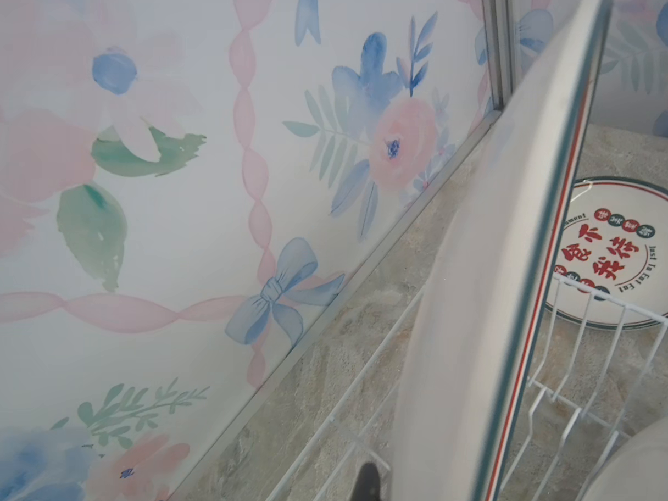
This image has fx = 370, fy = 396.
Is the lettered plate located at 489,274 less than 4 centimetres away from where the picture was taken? no
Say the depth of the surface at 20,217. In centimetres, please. 31.9
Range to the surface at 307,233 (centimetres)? 48.7
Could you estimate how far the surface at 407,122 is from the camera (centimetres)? 53.6
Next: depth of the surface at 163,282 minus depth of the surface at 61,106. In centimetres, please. 8.4
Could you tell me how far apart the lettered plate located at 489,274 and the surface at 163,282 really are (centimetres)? 39.0
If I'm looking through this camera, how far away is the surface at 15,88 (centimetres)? 29.6
